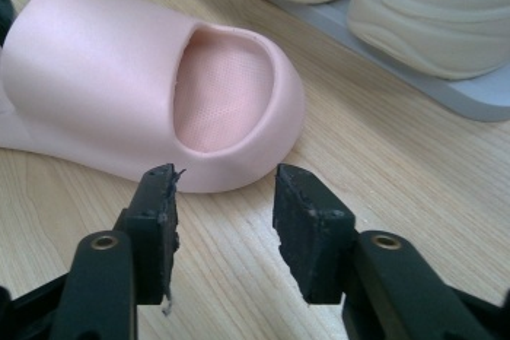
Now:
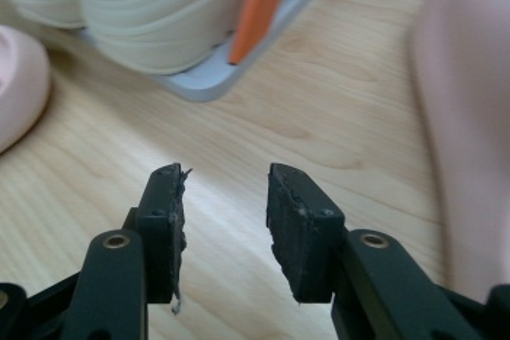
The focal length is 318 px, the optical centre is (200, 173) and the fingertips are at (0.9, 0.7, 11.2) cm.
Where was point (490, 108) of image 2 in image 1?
out of view
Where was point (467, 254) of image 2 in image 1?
out of view
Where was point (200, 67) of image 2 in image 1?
[492, 78]
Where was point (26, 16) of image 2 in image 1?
out of view
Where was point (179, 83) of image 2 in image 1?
[464, 93]
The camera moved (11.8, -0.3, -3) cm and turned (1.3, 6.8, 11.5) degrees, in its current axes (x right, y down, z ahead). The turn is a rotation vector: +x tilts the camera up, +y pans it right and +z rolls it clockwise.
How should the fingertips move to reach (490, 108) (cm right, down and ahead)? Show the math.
Match in image 1: out of view, so can't triangulate
Estimated depth ≈ 14.8 cm
Right of the camera ≈ 13.7 cm
Down from the camera ≈ -3.1 cm
Offset = (right, down, depth) - fingertips = (13.7, -3.1, 14.8) - (0.9, 0.7, 11.2) = (12.8, -3.8, 3.6) cm
Between the fingers? no
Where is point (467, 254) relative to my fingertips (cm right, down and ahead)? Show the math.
Match in image 1: out of view, so can't triangulate
Estimated depth ≈ 13.7 cm
Right of the camera = (x - centre x) × depth / focal length = (467 - 200) × 13.7 / 318 = 11.5 cm
Down from the camera = (y - centre y) × depth / focal length = (254 - 173) × 13.7 / 318 = 3.5 cm
Offset = (right, down, depth) - fingertips = (11.5, 3.5, 13.7) - (0.9, 0.7, 11.2) = (10.6, 2.8, 2.5) cm
Between the fingers? no
